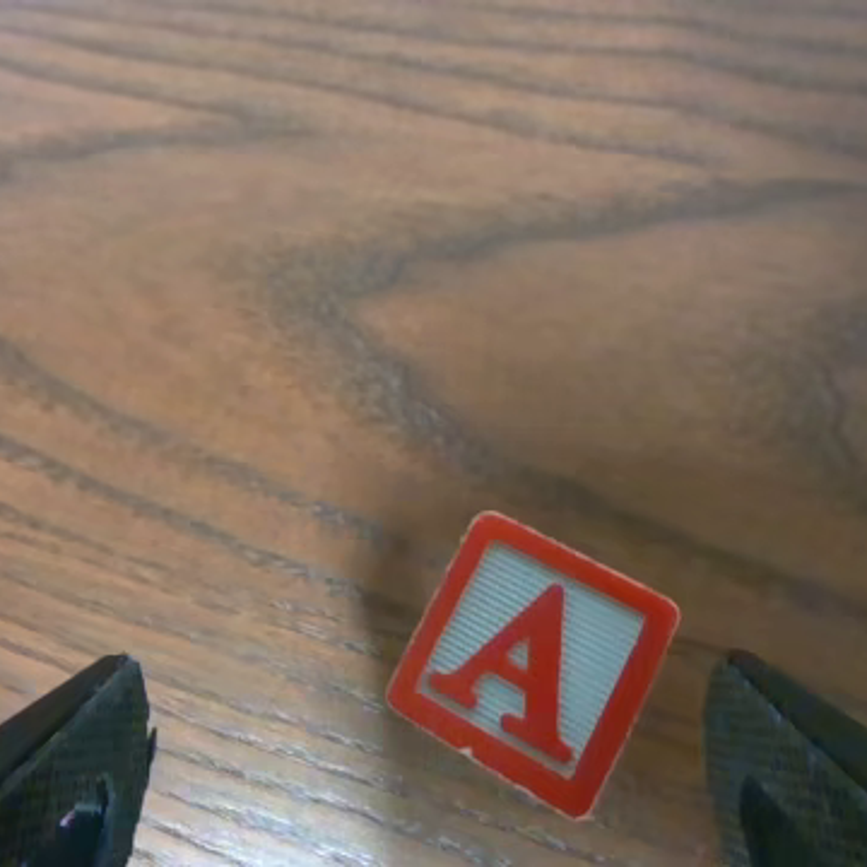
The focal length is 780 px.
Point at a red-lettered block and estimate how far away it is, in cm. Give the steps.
Location: (535, 651)
Endpoints: (426, 610), (635, 714)
Size in the image = sqrt((635 - 426)**2 + (714 - 610)**2) = 233 px
Real size ~ 2.8 cm
Distance = focal length * real size / size in the image = 780 * 2.8 / 233 = 9.4 cm
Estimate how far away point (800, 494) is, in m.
0.13
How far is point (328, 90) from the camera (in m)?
0.17
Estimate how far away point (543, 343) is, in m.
0.14
